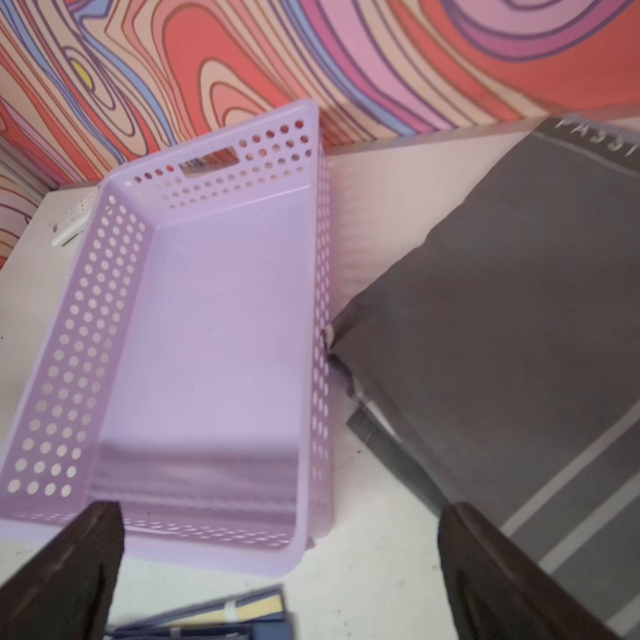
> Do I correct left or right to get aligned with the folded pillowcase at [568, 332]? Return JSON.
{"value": "right"}
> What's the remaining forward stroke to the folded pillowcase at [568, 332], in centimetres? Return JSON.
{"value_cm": 14.1}
